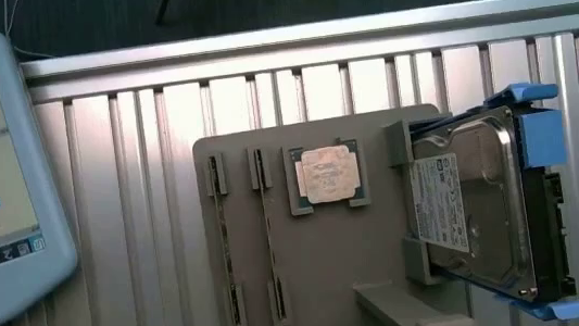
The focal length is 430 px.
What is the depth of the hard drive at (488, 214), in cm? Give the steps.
True size ≈ 10.2 cm
Opposite edges: (481, 108), (494, 290)
Size in pixels = √((494 - 481)² + (290 - 108)²) = 182 px
Depth = focal length × true size / size in pixels = 430 × 10.2 / 182 = 24.1 cm
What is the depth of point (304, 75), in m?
0.364
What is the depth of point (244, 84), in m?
0.367
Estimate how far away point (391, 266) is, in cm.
35.6
